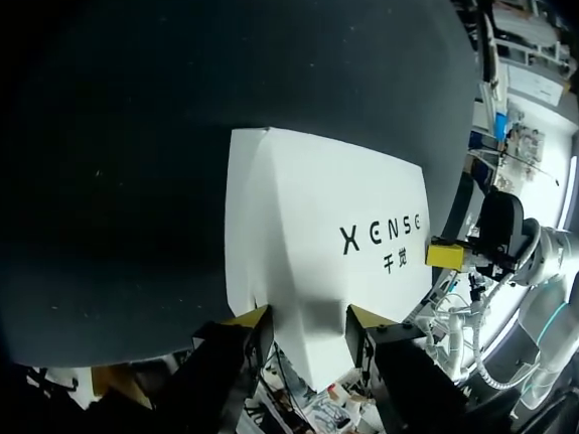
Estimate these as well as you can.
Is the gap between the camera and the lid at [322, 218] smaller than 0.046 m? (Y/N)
N
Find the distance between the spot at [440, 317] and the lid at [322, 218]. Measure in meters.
2.031
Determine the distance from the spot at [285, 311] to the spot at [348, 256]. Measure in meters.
0.046
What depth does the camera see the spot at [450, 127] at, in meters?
0.311
